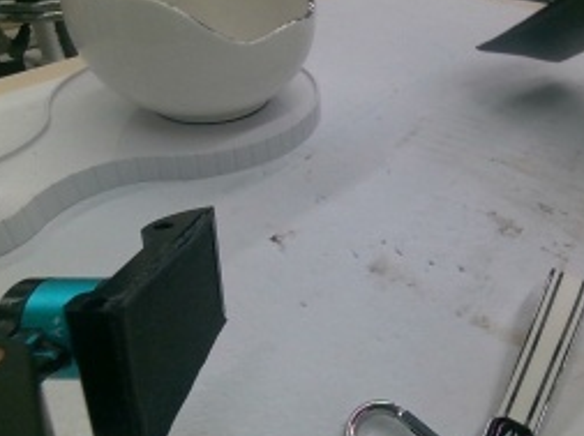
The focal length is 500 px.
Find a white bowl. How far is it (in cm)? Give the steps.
Pixel: (190, 24)
Endpoints: (72, 38), (310, 38)
Size in the image = 310 - 72 = 238 px
True size ≈ 12.0 cm
Depth = focal length * true size / size in the image = 500 * 12.0 / 238 = 25.2 cm
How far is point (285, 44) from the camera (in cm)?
26.7
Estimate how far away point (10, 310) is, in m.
0.077
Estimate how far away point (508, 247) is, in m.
0.246
